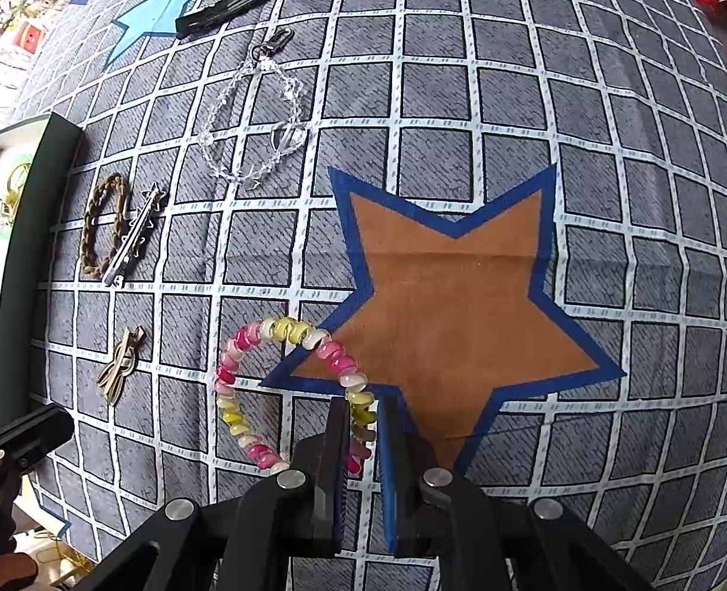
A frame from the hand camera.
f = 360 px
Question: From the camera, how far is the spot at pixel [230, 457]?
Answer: about 14.7 cm

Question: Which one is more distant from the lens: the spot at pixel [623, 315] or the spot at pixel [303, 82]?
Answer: the spot at pixel [303, 82]

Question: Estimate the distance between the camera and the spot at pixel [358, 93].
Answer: about 15.2 cm

